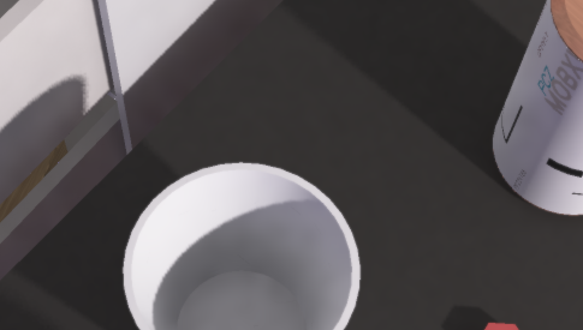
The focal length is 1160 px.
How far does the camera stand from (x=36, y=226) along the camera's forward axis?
60.3 centimetres

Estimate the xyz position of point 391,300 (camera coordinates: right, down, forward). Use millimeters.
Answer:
(44, 59, 511)

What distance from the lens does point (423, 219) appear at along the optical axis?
1.738ft

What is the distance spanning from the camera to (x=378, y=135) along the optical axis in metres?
0.548

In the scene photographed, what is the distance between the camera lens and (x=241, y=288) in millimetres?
507

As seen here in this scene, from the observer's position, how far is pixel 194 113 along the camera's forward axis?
55.0cm

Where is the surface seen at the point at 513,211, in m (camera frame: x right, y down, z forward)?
(0.101, 0.021, 0.533)

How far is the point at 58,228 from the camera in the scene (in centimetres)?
52.0

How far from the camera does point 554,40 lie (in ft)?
1.449

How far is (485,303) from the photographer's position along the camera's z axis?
513 millimetres

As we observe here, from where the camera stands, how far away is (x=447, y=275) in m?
0.518
